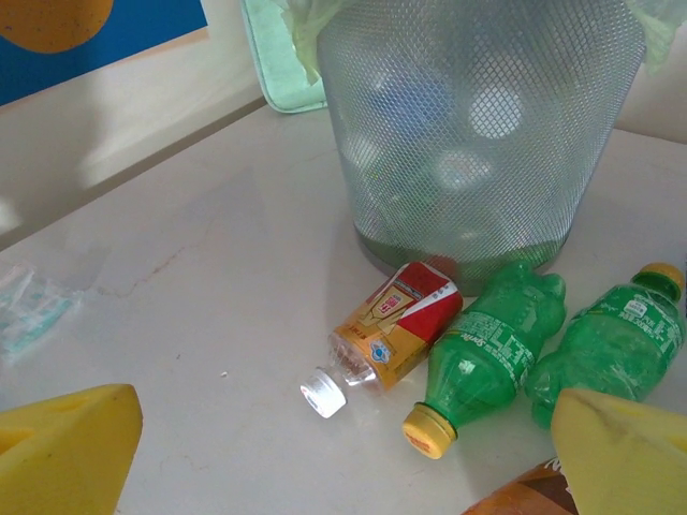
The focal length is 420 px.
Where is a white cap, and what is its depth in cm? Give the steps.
Position in the image: (320, 391)
Opposite edges: (308, 379), (338, 409)
Size in the image = √((338 - 308)² + (409 - 379)²) = 42 px
True size ≈ 2.9 cm
Depth = focal length × true size / size in the image = 420 × 2.9 / 42 = 29.0 cm
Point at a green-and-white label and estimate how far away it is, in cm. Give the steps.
Position in the image: (478, 327)
Opposite edges: (461, 316), (529, 370)
Size in the image = √((529 - 461)² + (370 - 316)²) = 87 px
True size ≈ 5.5 cm
Depth = focal length × true size / size in the image = 420 × 5.5 / 87 = 26.6 cm
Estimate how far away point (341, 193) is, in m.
0.504
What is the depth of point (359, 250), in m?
0.431
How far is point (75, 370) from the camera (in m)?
0.368
